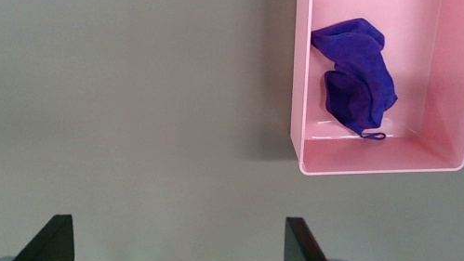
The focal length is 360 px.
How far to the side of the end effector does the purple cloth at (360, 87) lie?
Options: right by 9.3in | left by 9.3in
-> right by 9.3in
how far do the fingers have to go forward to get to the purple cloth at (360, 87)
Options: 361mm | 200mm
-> 361mm
